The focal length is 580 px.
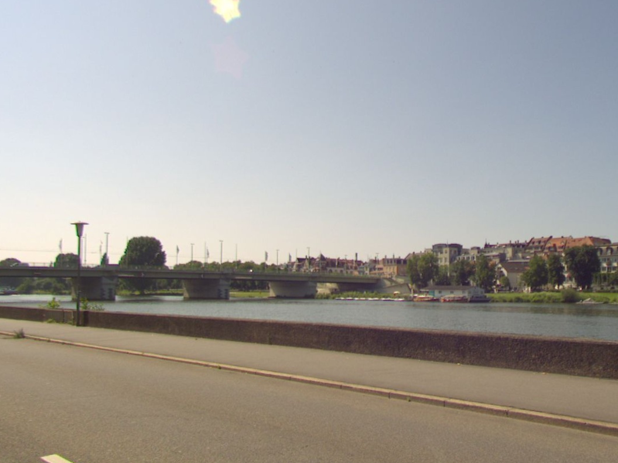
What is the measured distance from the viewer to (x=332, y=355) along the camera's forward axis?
12964 mm

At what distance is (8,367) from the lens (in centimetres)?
1206

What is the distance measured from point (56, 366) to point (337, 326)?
5.79 metres

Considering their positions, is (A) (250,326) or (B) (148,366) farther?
(A) (250,326)

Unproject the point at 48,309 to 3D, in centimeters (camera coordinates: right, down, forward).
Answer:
(-1183, 357, 2849)

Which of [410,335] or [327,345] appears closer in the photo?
[410,335]

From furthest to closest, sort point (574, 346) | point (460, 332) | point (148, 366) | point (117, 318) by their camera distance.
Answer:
1. point (117, 318)
2. point (148, 366)
3. point (460, 332)
4. point (574, 346)

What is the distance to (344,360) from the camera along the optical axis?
11.9 meters

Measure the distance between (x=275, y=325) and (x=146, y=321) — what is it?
682 centimetres

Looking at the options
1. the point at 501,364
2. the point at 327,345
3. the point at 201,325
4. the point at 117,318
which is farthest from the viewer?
the point at 117,318

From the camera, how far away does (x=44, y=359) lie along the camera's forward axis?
13.7 meters

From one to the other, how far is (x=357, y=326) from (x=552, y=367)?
16.5 feet

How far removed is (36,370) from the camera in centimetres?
1149

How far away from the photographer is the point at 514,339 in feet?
32.5

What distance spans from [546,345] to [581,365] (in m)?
0.69

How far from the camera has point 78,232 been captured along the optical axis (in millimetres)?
24153

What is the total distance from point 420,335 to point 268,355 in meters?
3.62

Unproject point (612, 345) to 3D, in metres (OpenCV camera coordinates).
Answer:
(4.76, 1.73, 8.58)

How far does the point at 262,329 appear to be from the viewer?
1530cm

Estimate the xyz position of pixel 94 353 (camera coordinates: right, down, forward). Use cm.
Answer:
(-528, 298, 1522)

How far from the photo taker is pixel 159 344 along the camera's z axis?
16.7m

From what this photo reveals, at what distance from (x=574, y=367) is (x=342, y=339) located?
5.38m

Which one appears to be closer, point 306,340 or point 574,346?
point 574,346
